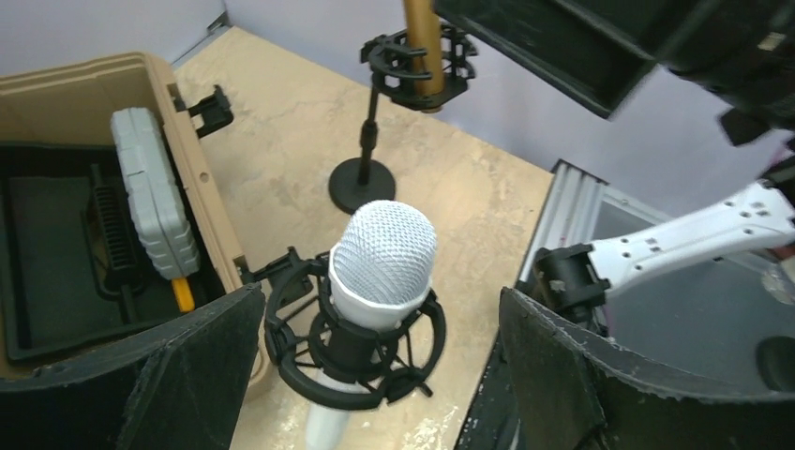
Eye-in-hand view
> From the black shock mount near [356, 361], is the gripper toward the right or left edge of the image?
right
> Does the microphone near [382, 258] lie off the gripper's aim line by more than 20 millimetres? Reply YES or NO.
NO
